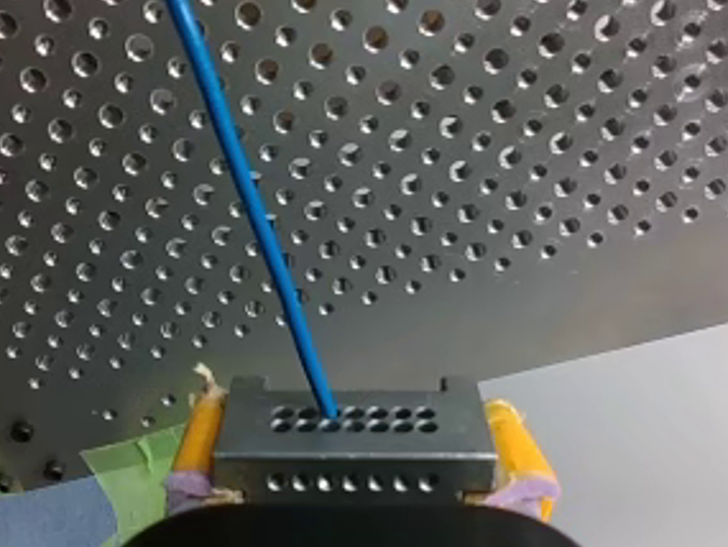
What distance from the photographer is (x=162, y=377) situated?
359 millimetres

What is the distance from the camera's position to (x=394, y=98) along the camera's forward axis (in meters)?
0.290

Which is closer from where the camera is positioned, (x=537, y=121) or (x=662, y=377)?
(x=537, y=121)

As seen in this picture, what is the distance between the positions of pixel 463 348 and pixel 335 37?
0.160 m

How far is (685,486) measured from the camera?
44.9cm

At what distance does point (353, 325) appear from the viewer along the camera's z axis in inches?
13.81

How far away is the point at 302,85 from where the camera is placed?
0.941 ft

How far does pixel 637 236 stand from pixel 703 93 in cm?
6.5

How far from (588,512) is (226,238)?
28.6cm

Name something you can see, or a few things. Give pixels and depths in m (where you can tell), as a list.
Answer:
- perforated table [517,169]: 0.311 m
- blue cable [246,185]
- dark grey connector [353,420]

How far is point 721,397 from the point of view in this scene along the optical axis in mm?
404

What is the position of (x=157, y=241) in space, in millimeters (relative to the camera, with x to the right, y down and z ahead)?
(-85, -13, 316)

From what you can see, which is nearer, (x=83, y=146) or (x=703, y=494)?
(x=83, y=146)

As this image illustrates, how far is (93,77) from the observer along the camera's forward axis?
0.901ft

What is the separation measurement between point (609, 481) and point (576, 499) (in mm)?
23

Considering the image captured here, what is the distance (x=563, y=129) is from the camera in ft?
0.994

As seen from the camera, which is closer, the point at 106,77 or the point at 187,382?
the point at 106,77

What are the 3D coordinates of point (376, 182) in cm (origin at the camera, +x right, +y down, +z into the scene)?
(0.5, -3.6, 30.9)
